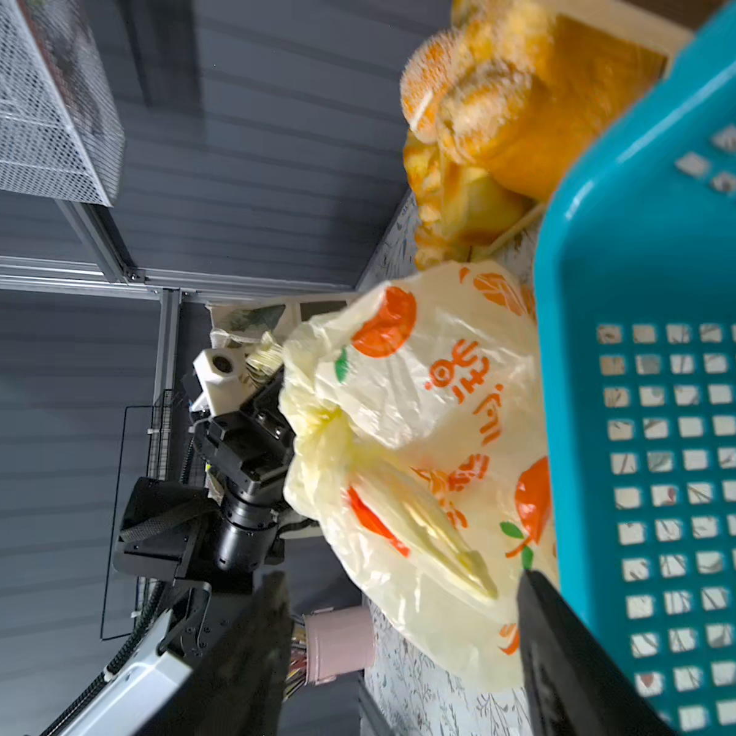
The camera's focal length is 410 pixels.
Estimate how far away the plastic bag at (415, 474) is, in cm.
20.0
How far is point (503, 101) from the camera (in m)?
0.21
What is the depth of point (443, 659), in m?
0.22
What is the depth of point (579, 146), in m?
0.23
